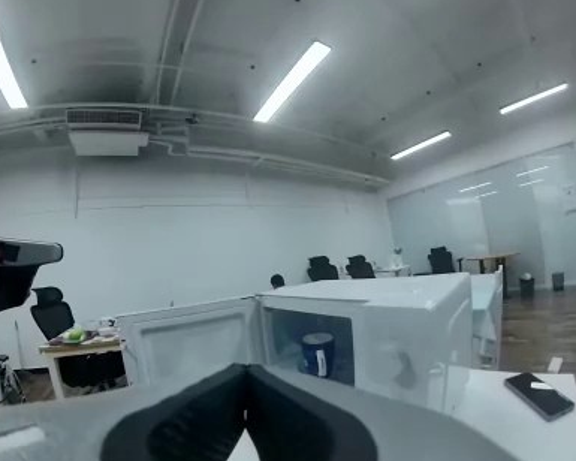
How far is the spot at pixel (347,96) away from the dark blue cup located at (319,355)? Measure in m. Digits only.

4.47

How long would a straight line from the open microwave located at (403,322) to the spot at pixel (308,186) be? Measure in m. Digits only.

4.74

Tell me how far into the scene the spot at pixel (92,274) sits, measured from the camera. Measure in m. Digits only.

2.31

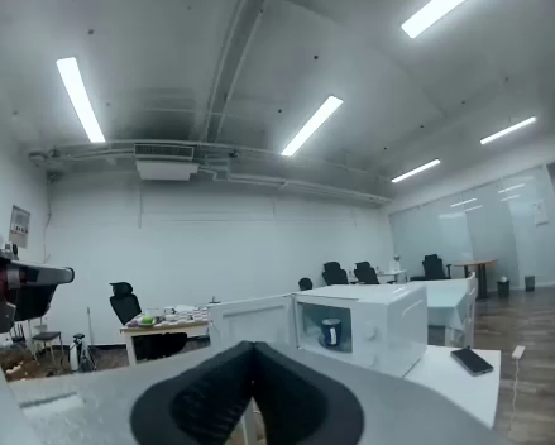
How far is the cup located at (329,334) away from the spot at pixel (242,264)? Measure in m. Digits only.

3.11

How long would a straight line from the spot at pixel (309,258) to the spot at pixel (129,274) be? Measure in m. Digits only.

3.71

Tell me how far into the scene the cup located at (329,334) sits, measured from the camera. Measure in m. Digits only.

0.66

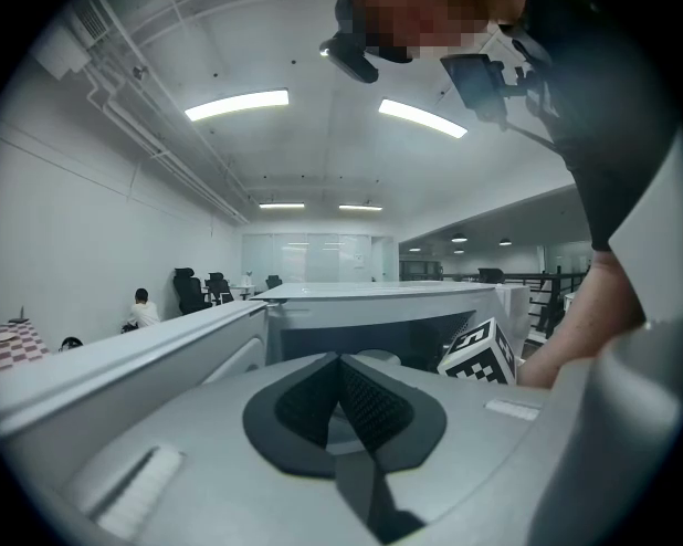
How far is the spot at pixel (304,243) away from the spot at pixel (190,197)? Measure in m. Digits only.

3.62

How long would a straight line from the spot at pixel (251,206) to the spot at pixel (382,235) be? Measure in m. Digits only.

4.94

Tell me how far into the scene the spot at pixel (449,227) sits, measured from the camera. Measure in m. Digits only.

3.76

